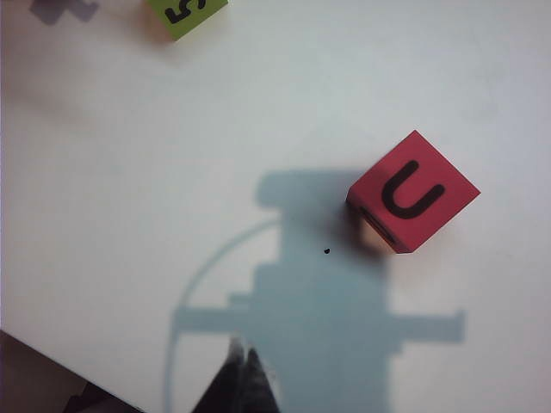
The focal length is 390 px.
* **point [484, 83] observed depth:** 10.8 inches
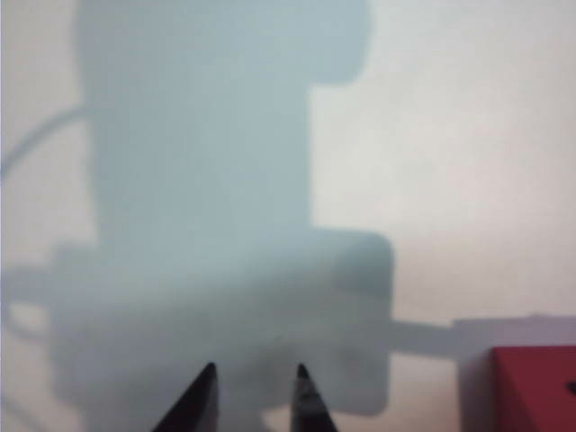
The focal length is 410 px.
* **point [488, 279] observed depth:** 4.7 inches
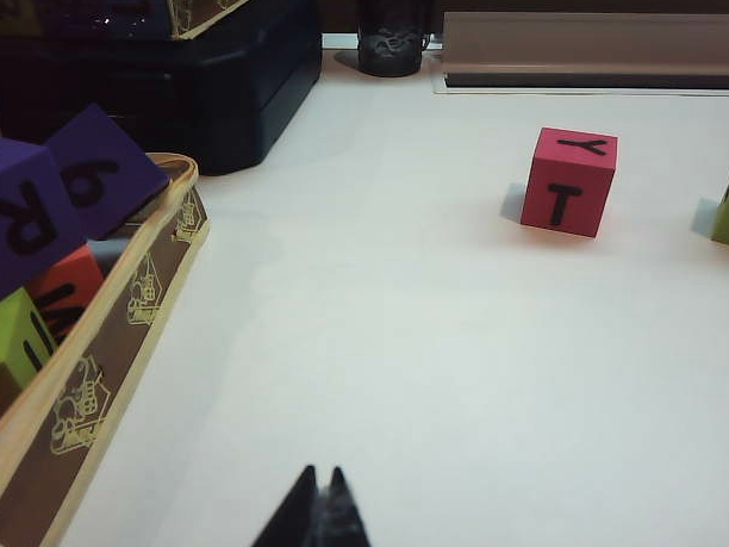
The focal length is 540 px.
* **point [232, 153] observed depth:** 16.9 inches
